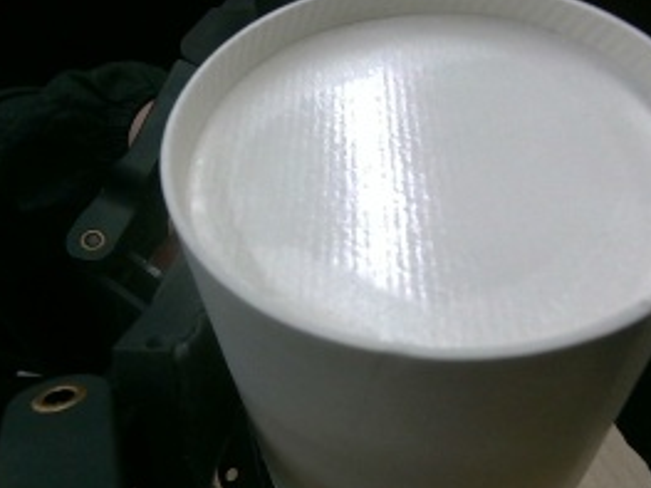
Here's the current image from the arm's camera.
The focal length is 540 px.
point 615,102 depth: 6.6 cm
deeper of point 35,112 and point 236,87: point 35,112
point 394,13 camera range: 8.1 cm
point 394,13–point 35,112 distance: 21.0 cm
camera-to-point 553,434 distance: 5.9 cm
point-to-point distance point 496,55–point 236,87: 3.6 cm
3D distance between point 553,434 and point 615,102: 4.2 cm
